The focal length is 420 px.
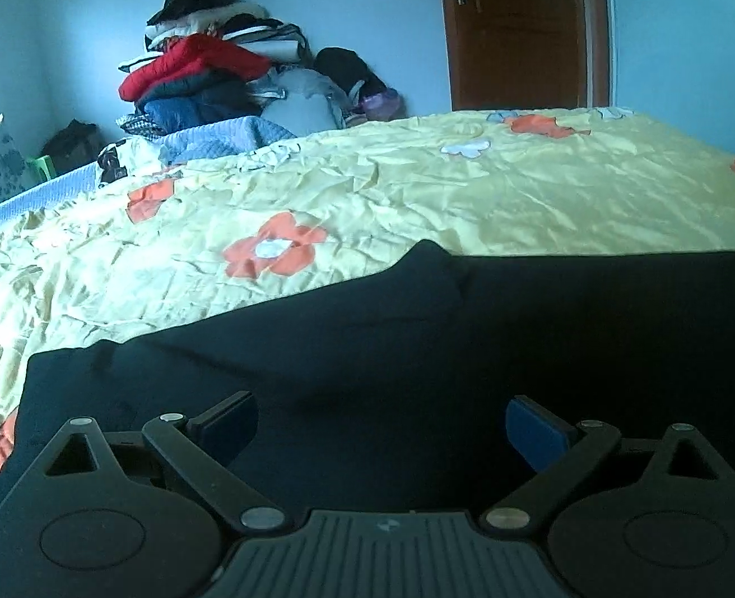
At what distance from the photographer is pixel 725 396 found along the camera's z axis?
0.470 ft

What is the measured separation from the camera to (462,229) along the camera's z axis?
0.316 m

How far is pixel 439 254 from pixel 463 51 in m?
2.292

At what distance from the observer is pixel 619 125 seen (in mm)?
497

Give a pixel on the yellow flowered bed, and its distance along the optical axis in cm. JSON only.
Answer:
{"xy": [449, 192], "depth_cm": 37.6}

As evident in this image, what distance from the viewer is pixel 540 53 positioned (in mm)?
1996

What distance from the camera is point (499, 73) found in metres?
2.086

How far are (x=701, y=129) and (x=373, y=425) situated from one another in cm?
115.7

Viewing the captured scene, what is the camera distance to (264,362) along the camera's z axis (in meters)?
0.204

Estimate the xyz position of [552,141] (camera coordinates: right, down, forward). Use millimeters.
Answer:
(231, -199, 460)

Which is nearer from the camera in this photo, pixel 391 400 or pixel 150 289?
pixel 391 400

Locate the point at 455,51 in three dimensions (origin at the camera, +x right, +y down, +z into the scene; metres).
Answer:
(0.484, -1.401, 2.026)

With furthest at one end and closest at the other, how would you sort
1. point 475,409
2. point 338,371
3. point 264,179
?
point 264,179
point 338,371
point 475,409

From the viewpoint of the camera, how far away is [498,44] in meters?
1.984

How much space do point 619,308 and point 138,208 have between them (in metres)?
0.566

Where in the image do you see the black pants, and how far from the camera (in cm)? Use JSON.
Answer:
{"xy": [505, 338], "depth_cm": 20.2}

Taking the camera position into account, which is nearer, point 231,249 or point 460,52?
point 231,249

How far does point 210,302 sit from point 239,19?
2014 mm

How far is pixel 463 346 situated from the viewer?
0.661ft
